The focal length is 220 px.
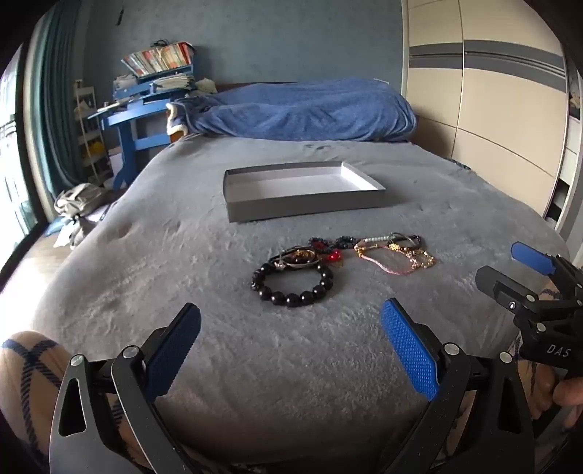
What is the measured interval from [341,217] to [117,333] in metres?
0.365

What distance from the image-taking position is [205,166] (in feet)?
2.049

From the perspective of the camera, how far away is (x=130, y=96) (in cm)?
119.8

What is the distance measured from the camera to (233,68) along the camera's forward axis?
1425 mm

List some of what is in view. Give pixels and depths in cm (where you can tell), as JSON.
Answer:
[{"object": "black bead bracelet", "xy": [292, 286]}, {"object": "shallow grey box", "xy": [304, 191]}, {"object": "grey bed cover", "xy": [182, 255], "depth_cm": 28.3}, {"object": "bunched blue blanket", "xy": [310, 109], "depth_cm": 106.2}]

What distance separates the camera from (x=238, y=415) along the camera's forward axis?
0.421 feet

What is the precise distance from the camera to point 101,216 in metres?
1.065

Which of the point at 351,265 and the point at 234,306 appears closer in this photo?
the point at 234,306

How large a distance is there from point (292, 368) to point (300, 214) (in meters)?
0.261

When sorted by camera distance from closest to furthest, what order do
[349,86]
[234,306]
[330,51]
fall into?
[234,306] → [349,86] → [330,51]

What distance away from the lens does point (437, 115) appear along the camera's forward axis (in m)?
1.357

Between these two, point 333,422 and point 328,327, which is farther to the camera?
point 328,327

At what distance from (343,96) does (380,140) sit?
34.5 cm

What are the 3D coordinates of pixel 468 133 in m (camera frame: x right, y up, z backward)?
(1.259, 0.764, -1.094)

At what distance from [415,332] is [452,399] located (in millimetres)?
39

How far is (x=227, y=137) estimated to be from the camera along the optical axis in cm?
104.8

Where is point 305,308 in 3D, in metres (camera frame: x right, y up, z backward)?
(0.013, -0.067, -0.218)

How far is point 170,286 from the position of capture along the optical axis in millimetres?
234
